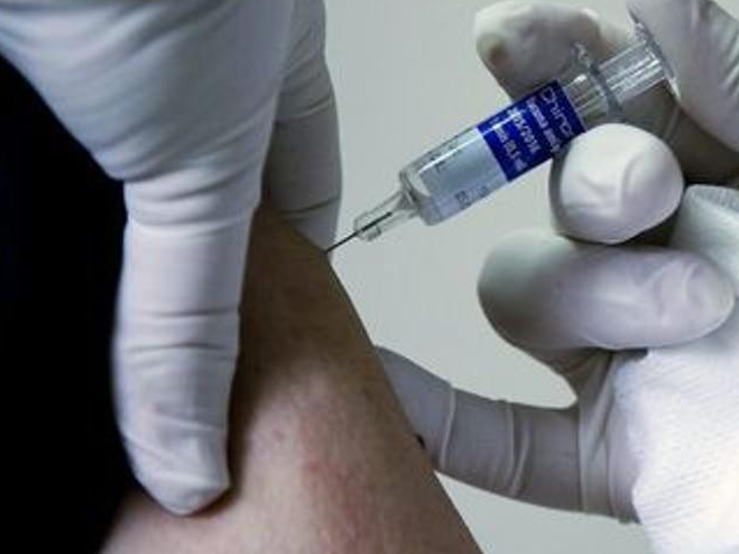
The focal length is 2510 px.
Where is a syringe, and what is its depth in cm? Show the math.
Location: (516, 138)
Endpoints: (331, 250), (661, 52)
Span in the image = sqrt((661 - 331)^2 + (250 - 52)^2) = 385 px
Real span: about 7.4 cm
Distance from the camera = focal length * real span / span in the image = 2510 * 7.4 / 385 = 48.2 cm
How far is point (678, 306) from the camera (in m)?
0.468
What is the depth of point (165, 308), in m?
0.423
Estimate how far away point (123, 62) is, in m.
0.389
